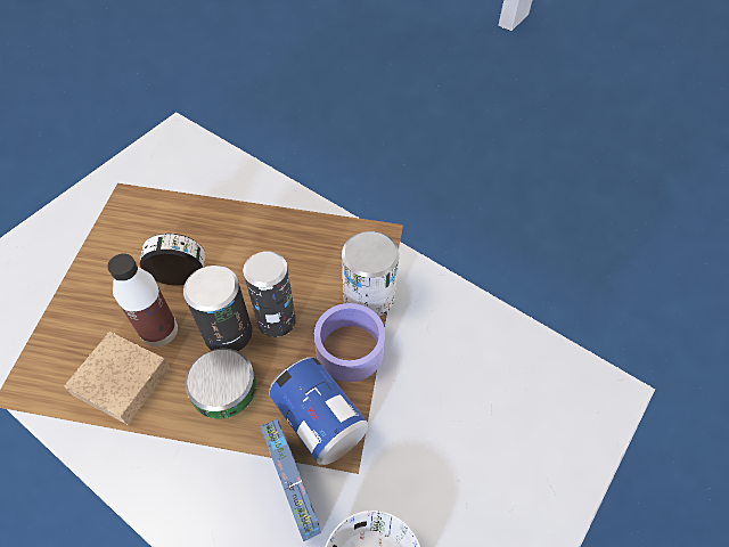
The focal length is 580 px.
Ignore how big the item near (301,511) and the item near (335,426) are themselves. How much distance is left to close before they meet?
Roughly 1.1 cm

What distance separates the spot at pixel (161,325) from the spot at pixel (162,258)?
Roughly 9.3 cm

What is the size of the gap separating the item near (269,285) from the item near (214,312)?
Roughly 0.8 cm

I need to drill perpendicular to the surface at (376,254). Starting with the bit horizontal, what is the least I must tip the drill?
Roughly 90°

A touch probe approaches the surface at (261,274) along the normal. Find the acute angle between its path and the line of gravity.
Roughly 0°

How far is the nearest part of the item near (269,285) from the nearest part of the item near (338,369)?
Roughly 3.9 cm

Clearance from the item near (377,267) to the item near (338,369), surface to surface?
Roughly 0.6 cm

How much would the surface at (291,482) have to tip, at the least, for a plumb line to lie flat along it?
Roughly 90°

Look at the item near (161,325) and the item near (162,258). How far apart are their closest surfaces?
Roughly 4.6 cm

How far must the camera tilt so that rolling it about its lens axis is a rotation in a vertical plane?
Roughly 56°

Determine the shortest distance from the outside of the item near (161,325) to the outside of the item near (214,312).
Roughly 3.8 cm

